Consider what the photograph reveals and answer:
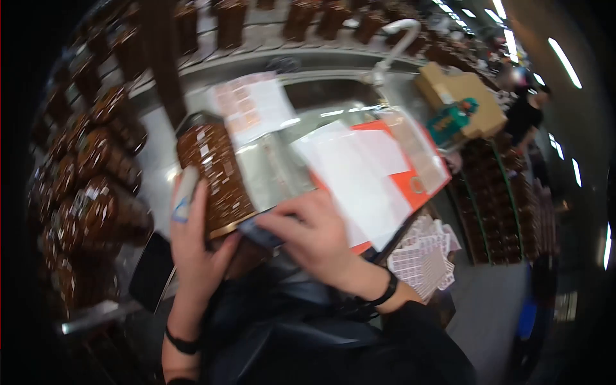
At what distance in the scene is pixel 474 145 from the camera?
1.195m

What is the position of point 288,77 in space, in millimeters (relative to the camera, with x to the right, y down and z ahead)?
(-96, -322, 466)

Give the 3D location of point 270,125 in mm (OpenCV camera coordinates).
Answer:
(-118, -152, 405)

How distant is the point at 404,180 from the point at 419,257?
0.511 m

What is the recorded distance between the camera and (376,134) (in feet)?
1.637

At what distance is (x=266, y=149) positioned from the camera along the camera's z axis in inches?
15.55

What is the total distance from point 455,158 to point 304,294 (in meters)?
1.188

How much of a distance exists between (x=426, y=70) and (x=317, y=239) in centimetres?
89.2

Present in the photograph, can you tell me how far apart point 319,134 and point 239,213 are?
0.288m

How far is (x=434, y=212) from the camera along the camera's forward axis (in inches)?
36.42

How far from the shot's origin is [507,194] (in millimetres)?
1071

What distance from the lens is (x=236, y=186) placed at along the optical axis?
0.254 metres

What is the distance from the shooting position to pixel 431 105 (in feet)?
2.250

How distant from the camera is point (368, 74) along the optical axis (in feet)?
1.915

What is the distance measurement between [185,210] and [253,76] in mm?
411

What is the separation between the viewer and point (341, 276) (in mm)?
222

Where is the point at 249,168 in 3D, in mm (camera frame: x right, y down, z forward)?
(-147, -52, 367)
